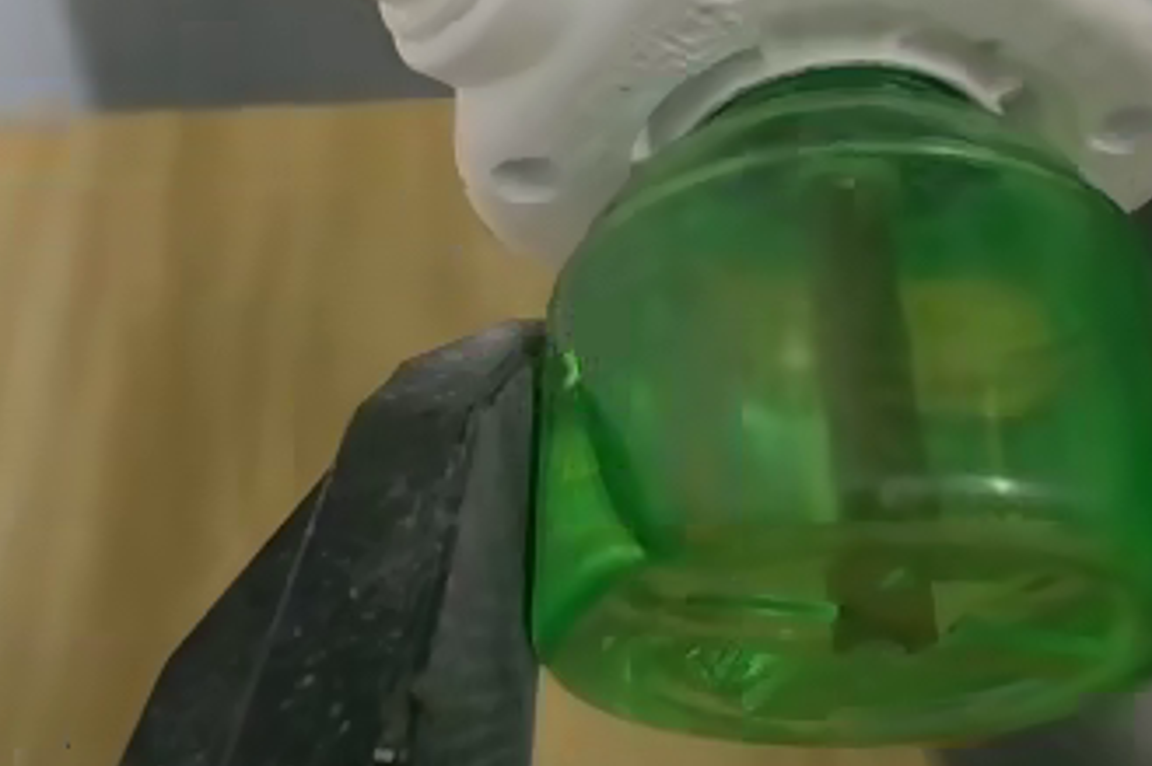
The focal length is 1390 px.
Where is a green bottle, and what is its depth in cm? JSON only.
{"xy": [877, 491], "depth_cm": 7.3}
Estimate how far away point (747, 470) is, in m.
0.075
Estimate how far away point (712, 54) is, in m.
0.097
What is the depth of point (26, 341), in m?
0.453
